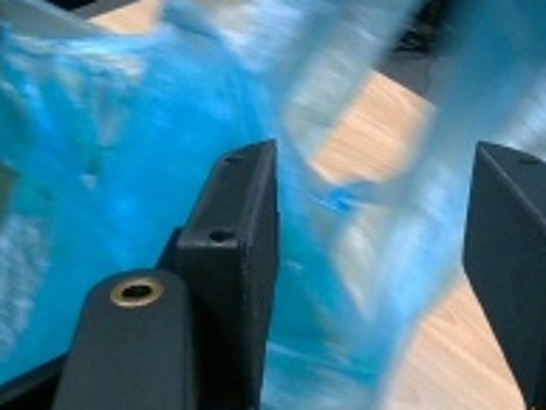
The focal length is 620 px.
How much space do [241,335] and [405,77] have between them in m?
1.641

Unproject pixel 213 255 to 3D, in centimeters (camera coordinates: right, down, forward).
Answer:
(-0.7, 0.6, 7.1)

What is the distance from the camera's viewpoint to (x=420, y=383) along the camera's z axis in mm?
387

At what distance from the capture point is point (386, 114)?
22.58 inches

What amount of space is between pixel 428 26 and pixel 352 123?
4.096ft

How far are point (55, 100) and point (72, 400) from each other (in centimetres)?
19.9

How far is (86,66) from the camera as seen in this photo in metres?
0.239

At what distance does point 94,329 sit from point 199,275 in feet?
0.043

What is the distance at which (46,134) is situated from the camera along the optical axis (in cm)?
23.3

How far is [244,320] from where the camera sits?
74 mm

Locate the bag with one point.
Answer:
(140,137)

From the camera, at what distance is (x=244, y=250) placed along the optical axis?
0.071m

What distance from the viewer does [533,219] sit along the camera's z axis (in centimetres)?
7.7

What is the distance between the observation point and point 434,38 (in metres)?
1.691

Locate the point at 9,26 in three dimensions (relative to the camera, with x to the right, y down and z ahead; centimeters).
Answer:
(-10.7, -7.3, 25.3)
